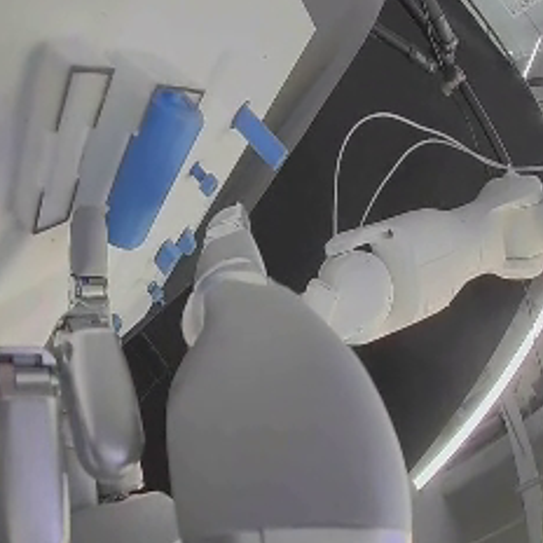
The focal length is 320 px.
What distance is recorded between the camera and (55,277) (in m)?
0.145

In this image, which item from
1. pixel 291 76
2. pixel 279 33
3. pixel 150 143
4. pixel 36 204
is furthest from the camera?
pixel 291 76

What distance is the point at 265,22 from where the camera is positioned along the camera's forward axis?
188mm

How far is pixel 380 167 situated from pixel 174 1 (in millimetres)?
684

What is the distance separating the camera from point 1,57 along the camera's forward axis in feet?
0.177

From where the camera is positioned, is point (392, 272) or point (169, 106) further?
point (392, 272)

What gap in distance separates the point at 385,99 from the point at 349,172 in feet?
0.501

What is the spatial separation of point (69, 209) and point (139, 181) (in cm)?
3.0

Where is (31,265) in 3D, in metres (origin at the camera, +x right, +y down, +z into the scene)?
(-0.110, -0.005, 0.118)

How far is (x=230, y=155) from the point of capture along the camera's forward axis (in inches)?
11.80

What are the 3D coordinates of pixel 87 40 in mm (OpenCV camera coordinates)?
(-52, -62, 80)

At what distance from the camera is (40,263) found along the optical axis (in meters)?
0.125

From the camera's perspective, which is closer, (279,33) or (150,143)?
(150,143)

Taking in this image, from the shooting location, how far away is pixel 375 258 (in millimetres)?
390

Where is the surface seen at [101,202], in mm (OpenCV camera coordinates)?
(-70, -25, 119)

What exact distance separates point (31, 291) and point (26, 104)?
9.4cm

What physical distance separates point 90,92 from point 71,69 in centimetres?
1.2

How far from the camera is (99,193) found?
0.115m

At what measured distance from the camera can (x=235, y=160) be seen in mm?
326

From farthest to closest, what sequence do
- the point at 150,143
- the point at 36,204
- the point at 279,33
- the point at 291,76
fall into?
1. the point at 291,76
2. the point at 279,33
3. the point at 150,143
4. the point at 36,204

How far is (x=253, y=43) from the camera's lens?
19.3 centimetres

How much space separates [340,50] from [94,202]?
1.556ft
